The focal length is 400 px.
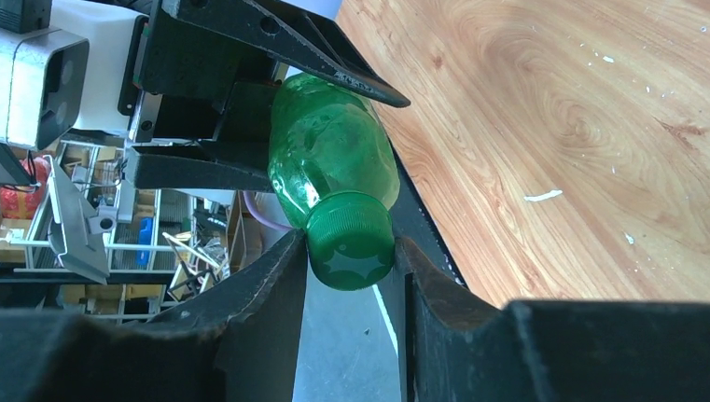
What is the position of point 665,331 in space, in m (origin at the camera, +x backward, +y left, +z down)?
(-0.031, -0.025, 0.011)

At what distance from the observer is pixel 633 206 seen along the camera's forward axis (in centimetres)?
24.8

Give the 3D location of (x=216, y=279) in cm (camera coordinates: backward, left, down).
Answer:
(-343.4, 116.6, 66.1)

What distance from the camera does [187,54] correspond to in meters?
0.191

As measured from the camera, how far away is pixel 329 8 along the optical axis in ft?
2.400

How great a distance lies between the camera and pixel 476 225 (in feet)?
1.200

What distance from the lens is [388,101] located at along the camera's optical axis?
0.208m

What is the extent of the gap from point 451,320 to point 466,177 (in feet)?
1.081

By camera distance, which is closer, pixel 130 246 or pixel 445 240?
pixel 445 240

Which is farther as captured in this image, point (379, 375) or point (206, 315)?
point (379, 375)

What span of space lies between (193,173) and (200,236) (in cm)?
387.8

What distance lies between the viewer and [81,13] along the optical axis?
0.169 meters

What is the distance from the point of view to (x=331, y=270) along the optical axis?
13.3 centimetres

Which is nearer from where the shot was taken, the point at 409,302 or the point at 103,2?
the point at 409,302

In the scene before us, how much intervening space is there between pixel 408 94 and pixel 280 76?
27.7cm

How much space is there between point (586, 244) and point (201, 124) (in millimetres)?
263

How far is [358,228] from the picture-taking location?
12.9 cm

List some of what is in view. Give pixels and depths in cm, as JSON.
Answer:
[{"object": "green cap", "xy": [350, 242], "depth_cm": 12.9}]
